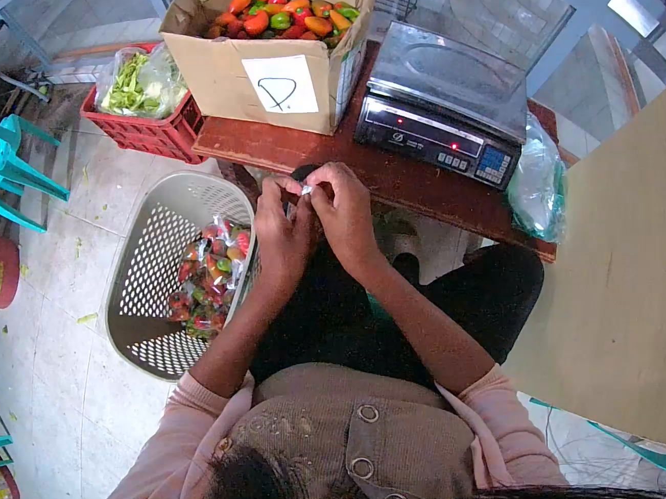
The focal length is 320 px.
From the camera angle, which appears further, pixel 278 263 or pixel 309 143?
pixel 309 143

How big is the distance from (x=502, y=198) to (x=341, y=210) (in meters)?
0.45

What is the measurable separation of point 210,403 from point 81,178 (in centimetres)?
139.3

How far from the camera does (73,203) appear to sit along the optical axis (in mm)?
1065

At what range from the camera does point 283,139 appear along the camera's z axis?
24.82 inches

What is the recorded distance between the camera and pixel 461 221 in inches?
24.33

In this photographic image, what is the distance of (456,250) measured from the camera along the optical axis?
102.1 centimetres

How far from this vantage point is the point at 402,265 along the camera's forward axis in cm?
98.2

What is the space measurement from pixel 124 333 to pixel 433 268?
0.90m

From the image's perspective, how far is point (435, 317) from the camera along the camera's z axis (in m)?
0.35

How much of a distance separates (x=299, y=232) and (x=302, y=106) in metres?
0.29

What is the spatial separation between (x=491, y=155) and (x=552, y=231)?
0.781ft

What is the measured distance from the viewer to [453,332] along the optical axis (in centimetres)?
34.6

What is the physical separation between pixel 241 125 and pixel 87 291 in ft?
3.19

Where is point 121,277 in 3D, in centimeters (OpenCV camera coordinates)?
(-49.5, 6.3, 61.4)

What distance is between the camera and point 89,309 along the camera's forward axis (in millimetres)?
967

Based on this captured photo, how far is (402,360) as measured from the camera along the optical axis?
0.36 meters

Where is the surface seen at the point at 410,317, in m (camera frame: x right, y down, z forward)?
(0.091, 0.080, 0.356)

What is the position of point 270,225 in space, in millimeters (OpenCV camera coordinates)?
(-70, -27, 348)
